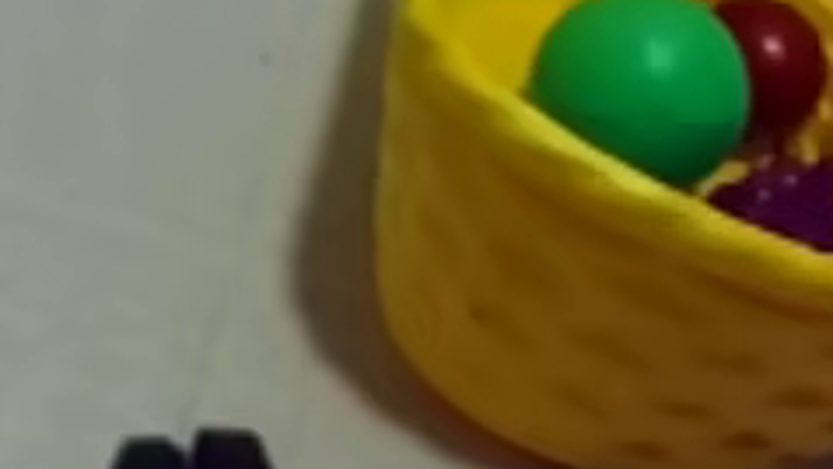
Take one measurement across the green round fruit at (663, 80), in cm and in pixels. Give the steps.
Real size ≈ 6.2 cm
Edges: (556, 24), (745, 124)
Size in pixels = √((745 - 556)² + (124 - 24)²) = 214 px
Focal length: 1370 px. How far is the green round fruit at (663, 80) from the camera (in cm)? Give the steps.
Distance = focal length · real size / size in pixels = 1370 · 6.2 / 214 = 39.7 cm
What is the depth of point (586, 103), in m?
0.368
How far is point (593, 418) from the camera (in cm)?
29.8
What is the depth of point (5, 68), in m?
0.375
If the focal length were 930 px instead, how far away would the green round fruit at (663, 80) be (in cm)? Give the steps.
Distance = focal length · real size / size in pixels = 930 · 6.2 / 214 = 26.9 cm
